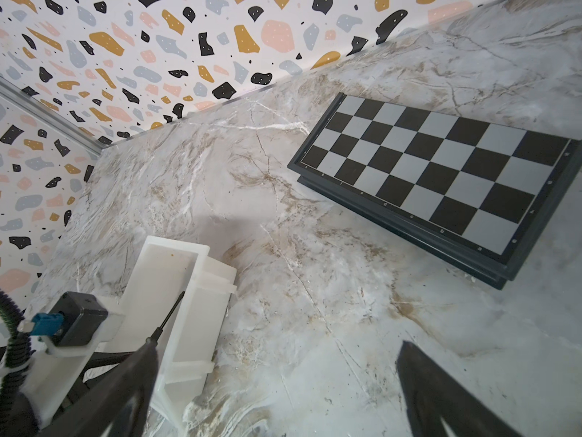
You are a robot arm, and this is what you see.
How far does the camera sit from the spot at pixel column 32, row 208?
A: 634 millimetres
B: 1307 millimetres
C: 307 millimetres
A
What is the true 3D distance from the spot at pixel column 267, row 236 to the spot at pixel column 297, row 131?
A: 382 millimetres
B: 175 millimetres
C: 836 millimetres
B
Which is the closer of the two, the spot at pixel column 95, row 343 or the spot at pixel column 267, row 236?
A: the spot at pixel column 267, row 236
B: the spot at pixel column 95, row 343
B
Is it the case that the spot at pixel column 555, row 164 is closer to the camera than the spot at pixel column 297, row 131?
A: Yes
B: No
A
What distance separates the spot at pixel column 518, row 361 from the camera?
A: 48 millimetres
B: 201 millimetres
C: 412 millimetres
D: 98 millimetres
B
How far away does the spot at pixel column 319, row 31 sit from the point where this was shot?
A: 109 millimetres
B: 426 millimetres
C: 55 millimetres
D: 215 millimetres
B
